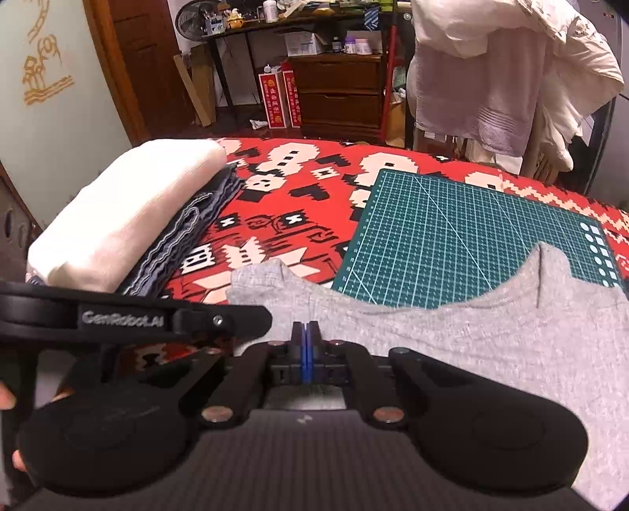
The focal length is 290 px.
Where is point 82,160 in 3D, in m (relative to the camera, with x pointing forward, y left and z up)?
(1.032, 1.043, 0.467)

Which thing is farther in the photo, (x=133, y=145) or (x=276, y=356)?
(x=133, y=145)

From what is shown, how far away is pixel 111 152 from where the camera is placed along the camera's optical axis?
3.803ft

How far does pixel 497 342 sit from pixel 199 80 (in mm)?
2389

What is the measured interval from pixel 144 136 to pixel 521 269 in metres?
1.609

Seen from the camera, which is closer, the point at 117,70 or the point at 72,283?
the point at 72,283

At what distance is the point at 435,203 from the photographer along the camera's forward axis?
0.879 ft

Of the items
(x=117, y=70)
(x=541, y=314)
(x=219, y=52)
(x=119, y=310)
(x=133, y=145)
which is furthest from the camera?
(x=219, y=52)

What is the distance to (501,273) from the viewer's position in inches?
7.79

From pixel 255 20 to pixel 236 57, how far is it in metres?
0.558

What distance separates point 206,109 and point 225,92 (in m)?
0.297

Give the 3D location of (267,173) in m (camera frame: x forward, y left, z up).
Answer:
(0.348, 0.044, 0.105)

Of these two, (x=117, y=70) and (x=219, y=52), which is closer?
(x=117, y=70)

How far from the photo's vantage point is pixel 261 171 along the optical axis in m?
0.354

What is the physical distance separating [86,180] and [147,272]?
4.334ft

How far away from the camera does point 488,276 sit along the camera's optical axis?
0.199 metres

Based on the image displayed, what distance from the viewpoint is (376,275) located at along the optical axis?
216mm

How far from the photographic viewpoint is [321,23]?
3.788ft

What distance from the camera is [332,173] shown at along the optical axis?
330 mm

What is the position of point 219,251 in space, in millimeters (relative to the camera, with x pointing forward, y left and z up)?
(260, 76, 7)

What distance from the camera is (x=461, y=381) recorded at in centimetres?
6.6

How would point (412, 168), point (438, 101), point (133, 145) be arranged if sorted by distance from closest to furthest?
point (412, 168) → point (438, 101) → point (133, 145)
